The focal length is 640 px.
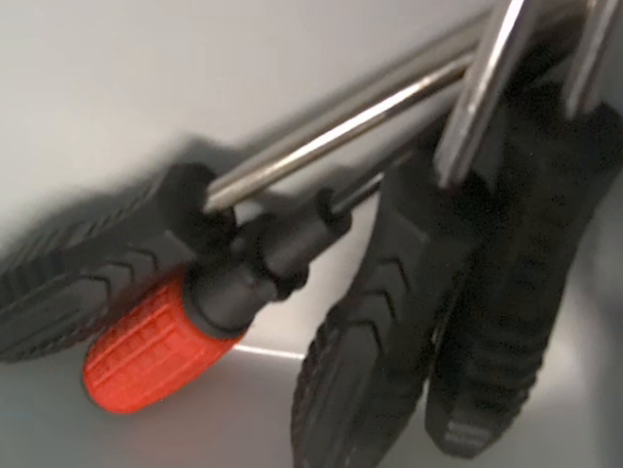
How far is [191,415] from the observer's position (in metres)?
0.147

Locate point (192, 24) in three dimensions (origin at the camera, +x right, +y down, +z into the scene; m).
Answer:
(-0.020, -0.033, 0.109)

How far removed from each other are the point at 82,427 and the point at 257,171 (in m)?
0.068

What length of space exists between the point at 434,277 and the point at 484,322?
0.012m

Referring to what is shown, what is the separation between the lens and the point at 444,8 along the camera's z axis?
97 mm

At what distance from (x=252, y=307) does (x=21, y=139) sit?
0.182 ft

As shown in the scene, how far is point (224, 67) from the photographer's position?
11.2 cm

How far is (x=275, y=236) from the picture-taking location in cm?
11.8

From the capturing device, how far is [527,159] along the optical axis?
87 mm

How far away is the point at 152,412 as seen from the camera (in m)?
0.146

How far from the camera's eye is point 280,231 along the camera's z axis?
0.385ft

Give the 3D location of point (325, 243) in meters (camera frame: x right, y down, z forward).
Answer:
(0.003, 0.001, 0.118)

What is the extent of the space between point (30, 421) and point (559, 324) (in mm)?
112

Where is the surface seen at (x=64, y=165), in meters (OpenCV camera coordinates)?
(-0.048, -0.013, 0.132)

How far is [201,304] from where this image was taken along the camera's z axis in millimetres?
124

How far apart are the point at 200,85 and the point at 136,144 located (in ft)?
0.063

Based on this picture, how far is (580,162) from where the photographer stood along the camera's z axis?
0.084 meters
